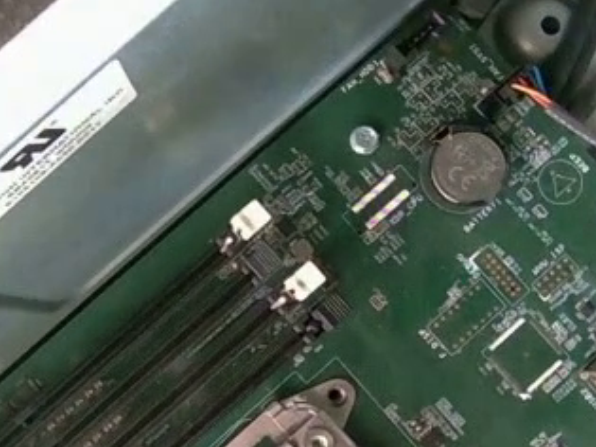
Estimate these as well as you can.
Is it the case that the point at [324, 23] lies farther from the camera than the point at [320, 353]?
No.
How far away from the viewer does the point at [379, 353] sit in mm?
About 202 mm.
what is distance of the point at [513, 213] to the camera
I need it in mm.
About 212 mm.
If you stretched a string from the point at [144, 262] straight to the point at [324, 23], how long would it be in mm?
About 81 mm.
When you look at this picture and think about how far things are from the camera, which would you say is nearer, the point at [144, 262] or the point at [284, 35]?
The point at [284, 35].
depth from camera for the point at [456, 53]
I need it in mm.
About 217 mm.
